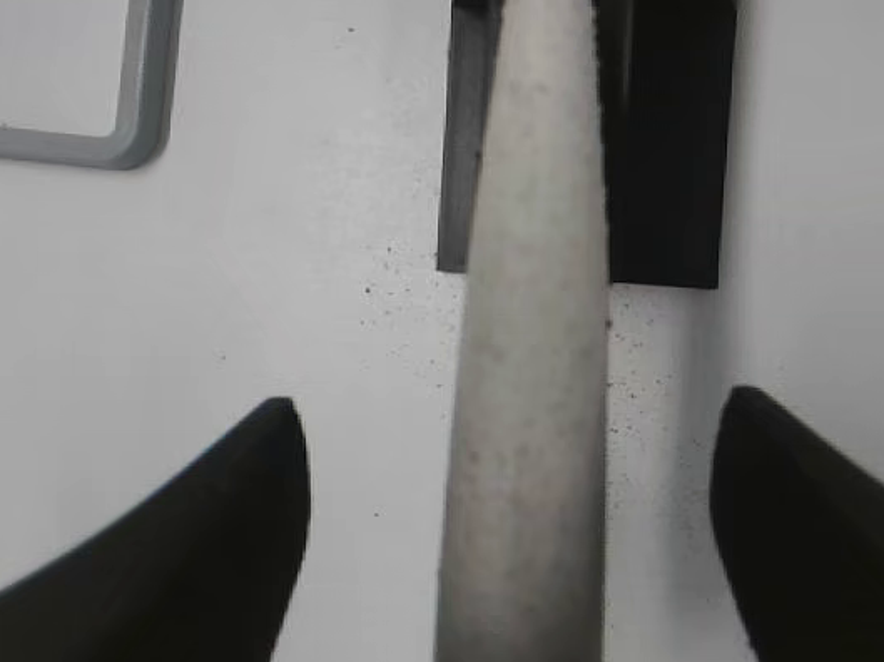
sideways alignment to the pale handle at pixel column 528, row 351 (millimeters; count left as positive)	-1
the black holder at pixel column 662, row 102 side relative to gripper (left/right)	right
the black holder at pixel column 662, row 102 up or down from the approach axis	up
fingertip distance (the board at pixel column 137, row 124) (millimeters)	176
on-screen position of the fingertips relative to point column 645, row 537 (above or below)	above
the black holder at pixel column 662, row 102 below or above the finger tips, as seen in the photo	above
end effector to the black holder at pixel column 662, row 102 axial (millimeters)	123
